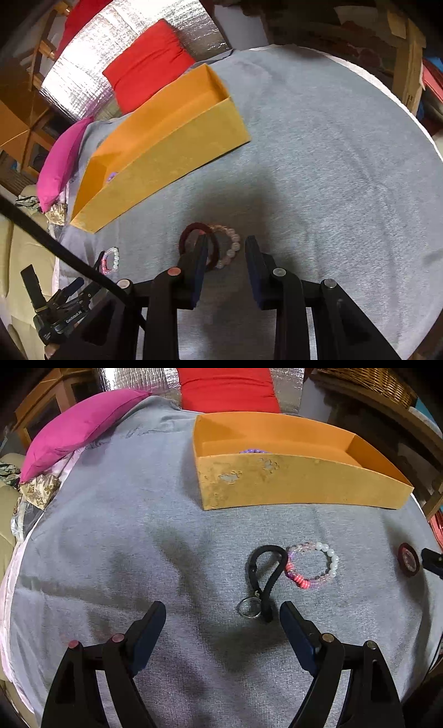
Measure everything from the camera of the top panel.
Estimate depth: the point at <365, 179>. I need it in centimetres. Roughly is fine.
It's about 12 centimetres away.
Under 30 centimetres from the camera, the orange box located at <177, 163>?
Yes.
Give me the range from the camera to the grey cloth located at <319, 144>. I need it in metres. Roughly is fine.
Close to 0.15 metres.
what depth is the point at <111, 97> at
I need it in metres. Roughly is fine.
The point at <111, 97> sits about 0.69 metres away.
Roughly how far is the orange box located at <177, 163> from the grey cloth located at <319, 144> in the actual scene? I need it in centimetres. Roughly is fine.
That's roughly 16 centimetres.
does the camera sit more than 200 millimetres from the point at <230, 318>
No.
